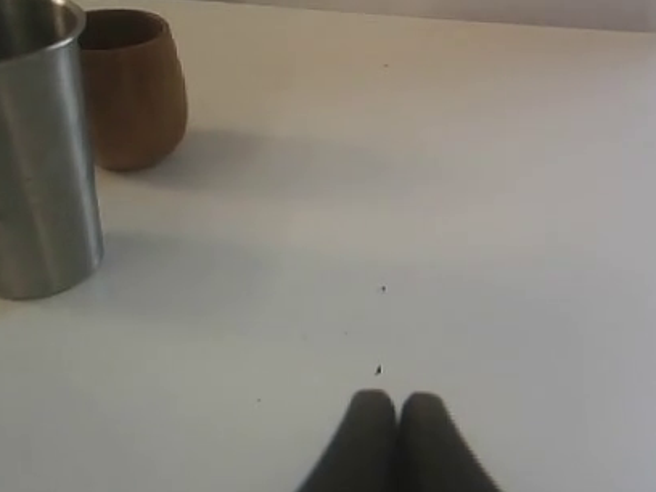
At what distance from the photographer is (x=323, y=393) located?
1.060 ft

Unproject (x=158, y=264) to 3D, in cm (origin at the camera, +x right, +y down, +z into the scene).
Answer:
(-8.3, 0.9, 39.8)

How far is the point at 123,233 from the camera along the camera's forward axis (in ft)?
1.381

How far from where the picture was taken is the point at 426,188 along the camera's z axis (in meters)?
0.457

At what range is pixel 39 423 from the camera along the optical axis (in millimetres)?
313

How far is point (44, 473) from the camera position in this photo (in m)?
0.294

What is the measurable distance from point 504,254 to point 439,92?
202 millimetres

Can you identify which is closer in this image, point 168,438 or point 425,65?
point 168,438

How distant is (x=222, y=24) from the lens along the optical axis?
0.676 meters

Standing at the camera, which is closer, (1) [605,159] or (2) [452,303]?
(2) [452,303]

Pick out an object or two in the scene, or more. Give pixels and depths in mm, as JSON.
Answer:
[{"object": "tumbler", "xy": [2, 139], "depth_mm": 323}, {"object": "wooden cup", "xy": [132, 84], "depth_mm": 433}]

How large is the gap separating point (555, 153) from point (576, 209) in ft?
0.220

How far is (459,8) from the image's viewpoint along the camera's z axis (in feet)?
2.264

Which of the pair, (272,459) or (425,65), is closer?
(272,459)

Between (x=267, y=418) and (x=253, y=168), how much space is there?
20.2 centimetres

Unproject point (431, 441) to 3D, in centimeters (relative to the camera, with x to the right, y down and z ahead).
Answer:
(1.3, 2.5, 10.0)

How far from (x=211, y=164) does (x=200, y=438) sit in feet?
0.700

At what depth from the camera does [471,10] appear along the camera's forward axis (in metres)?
0.689
